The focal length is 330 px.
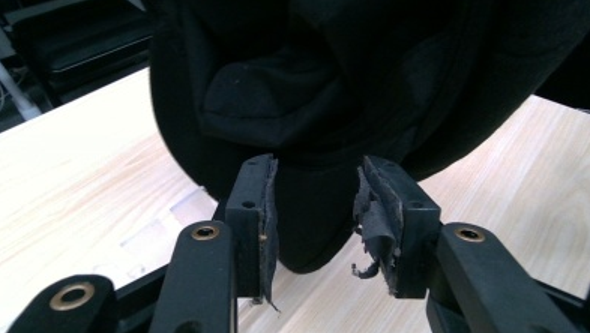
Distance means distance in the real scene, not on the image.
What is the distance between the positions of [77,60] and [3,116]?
32.60 inches

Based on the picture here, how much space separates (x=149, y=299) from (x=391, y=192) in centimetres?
6.2

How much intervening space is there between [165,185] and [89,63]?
952 millimetres

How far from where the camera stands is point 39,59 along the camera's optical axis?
1.016 metres

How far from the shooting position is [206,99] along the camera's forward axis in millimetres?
173

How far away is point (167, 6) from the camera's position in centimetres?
16.7

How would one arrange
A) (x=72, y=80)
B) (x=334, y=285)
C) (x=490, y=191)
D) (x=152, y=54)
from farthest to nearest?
(x=72, y=80)
(x=490, y=191)
(x=334, y=285)
(x=152, y=54)

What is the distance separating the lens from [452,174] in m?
0.342

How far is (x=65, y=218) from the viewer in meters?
0.309

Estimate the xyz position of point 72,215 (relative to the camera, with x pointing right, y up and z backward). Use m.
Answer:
(-0.215, -0.047, -0.312)

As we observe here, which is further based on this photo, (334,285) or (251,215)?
(334,285)

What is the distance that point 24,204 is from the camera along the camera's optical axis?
0.320 meters

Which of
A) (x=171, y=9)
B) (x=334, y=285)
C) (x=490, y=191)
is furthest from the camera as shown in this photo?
(x=490, y=191)

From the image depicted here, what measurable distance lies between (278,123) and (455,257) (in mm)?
104

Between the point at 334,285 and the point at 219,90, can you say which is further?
the point at 334,285

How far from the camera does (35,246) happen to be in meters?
0.289

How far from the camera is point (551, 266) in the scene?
272 millimetres

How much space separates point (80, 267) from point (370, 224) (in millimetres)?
283

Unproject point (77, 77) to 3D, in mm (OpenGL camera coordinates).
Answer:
(-707, 290, -1044)

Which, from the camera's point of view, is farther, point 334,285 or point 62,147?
point 62,147

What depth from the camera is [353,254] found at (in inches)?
11.08

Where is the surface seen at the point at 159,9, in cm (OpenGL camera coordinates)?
(-7.2, 8.4, -17.3)

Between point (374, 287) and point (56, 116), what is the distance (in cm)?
43.8
